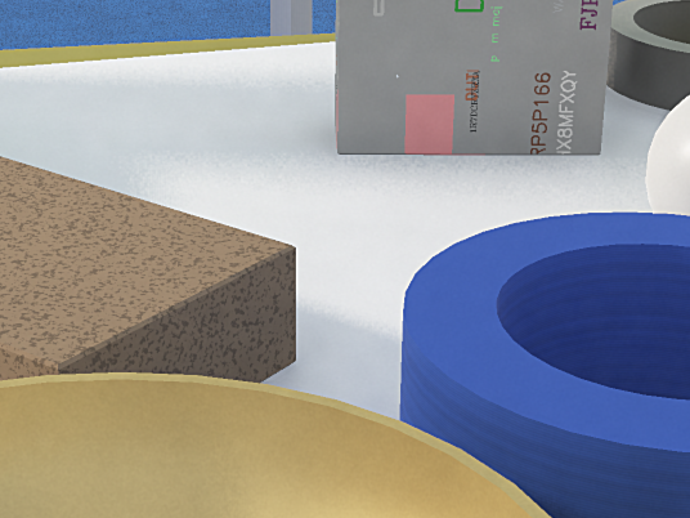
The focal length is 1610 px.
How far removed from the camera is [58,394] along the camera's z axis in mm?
315

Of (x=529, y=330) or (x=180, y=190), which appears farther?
(x=180, y=190)

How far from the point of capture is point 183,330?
14.86 inches

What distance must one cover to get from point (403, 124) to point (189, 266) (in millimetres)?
184

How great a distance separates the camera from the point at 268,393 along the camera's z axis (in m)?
0.312

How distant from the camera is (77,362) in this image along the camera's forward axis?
0.350 metres

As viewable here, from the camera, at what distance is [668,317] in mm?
381

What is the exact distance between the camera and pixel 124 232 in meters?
0.412

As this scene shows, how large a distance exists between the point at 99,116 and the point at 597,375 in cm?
27.4

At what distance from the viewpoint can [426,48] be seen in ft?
1.806

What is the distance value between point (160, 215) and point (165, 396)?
0.114 meters

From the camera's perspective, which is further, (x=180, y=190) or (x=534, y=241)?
(x=180, y=190)

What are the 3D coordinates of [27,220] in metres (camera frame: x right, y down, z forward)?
(-0.082, -0.010, 0.418)

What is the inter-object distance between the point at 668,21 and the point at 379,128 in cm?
18.1

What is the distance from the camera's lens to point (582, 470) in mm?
295

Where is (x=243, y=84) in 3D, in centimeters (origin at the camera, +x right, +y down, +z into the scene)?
(-4.0, -6.9, 63.9)
